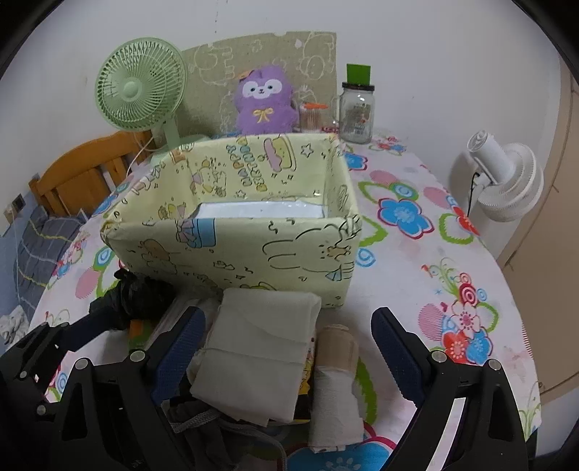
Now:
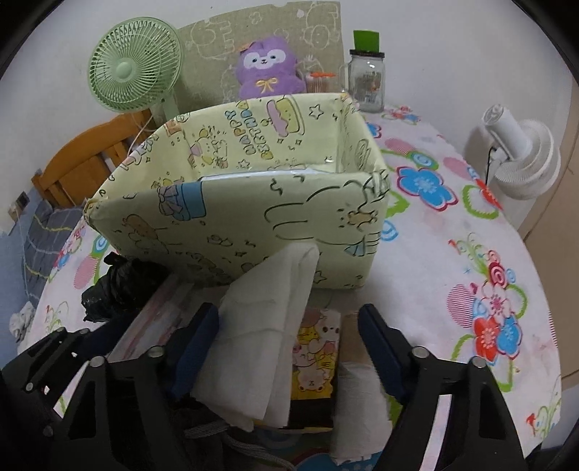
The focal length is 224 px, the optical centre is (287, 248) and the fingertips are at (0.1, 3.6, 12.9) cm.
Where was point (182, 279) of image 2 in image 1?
[190, 297]
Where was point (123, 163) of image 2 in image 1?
[134, 187]
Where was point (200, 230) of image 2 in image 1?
[208, 256]
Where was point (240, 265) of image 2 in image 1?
[239, 285]
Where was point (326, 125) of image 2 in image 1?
[316, 162]
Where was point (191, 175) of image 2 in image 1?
[192, 201]
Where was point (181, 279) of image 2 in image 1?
[190, 297]
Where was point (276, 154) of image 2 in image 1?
[270, 186]
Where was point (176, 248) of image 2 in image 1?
[184, 269]
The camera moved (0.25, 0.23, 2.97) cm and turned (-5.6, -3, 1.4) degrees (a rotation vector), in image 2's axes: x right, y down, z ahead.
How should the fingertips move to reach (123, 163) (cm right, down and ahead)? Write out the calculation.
Match in image 1: (134, 187)
Lens distortion: too large to triangulate
Depth by eye ≈ 14.5 cm
Right of the camera ≈ -14.3 cm
Down from the camera ≈ -7.4 cm
From the fingertips = (right, down, depth) - fingertips = (-14.3, -7.4, 14.5) - (0.1, 3.6, 12.9) = (-14.4, -11.0, 1.6) cm
Between the fingers? no
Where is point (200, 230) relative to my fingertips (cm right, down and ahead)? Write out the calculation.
Match in image 1: (208, 256)
Lens distortion: small
With the camera's turn undone = (208, 256) rotated by (5.6, 3, -1.4) degrees = (221, 236)
Shift in x = 221 - 200 = 21 px
Pixels from centre = 221 - 287 = -66 px
Depth = (focal length × move right - pixels from centre × move ahead) / shift = (224 × 0.25 - (-66) × 2.97) / 21 = (56 - (-196.02)) / 21 = 252.02 / 21 = 12.0 cm
Right of the camera ≈ -5.0 cm
Down from the camera ≈ -1.0 cm
From the fingertips = (right, down, depth) - fingertips = (-5.0, -1.0, 12.0) - (0.1, 3.6, 12.9) = (-5.1, -4.6, -0.9) cm
Between the fingers? no
